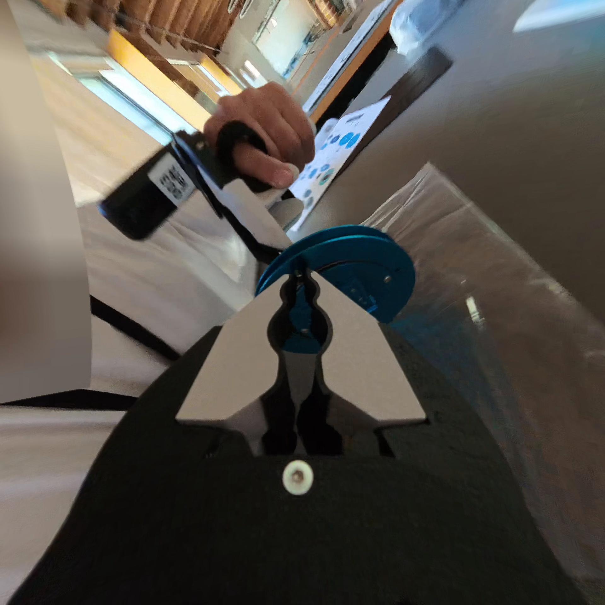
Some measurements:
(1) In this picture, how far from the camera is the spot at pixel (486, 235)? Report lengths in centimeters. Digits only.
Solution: 18.9
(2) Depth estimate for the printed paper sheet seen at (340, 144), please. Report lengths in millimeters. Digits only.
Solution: 531
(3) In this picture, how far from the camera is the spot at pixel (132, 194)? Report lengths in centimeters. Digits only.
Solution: 21.7
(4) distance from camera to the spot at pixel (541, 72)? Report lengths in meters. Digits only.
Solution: 0.223
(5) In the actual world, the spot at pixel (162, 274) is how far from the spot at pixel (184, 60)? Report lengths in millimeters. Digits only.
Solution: 6986
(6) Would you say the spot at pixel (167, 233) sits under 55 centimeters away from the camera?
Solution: Yep.
